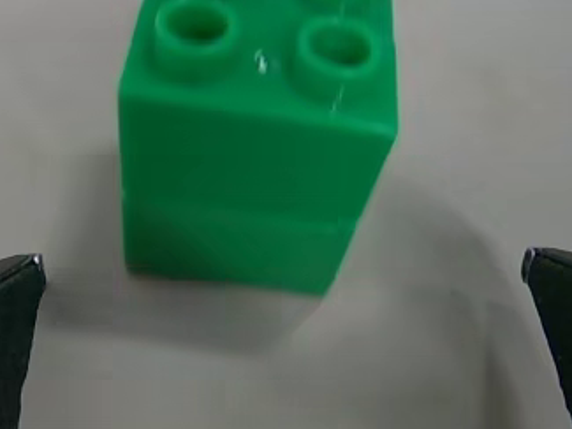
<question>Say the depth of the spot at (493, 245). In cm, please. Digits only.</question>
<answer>11.3</answer>
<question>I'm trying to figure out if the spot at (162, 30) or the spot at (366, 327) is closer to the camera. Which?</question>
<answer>spot at (162, 30)</answer>
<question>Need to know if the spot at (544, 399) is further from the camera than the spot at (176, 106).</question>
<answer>Yes</answer>
